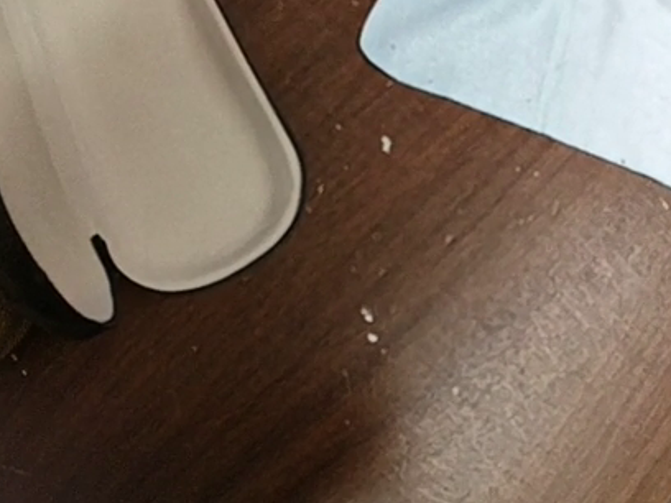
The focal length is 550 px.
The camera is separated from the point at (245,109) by 14.8 centimetres.
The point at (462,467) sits 15.3 centimetres from the camera.
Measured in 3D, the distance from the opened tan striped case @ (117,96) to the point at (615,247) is 16.2 centimetres.
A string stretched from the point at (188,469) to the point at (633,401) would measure 14.1 centimetres.
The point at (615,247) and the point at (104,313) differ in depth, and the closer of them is the point at (104,313).
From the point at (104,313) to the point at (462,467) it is 10.9 centimetres.
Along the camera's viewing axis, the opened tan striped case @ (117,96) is 15.2 centimetres out.
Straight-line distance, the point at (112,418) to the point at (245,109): 9.7 centimetres.
